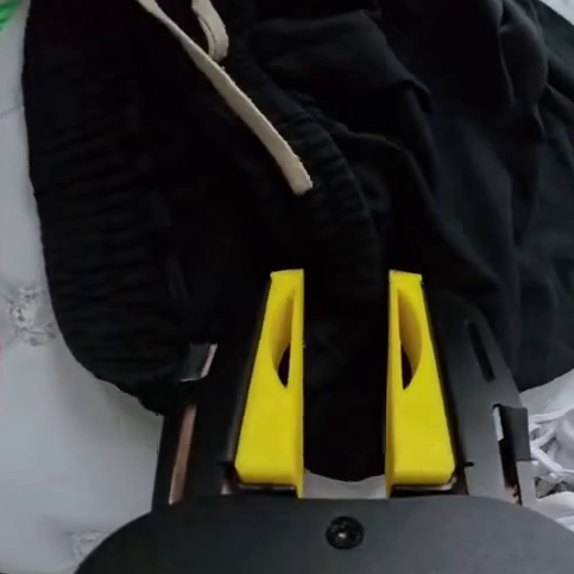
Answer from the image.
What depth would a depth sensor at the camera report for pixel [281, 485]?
~2.5 inches.
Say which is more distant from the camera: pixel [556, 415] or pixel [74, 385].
Pixel [556, 415].
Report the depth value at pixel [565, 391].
~10.2 inches.
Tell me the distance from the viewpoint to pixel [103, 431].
~6.4 inches.
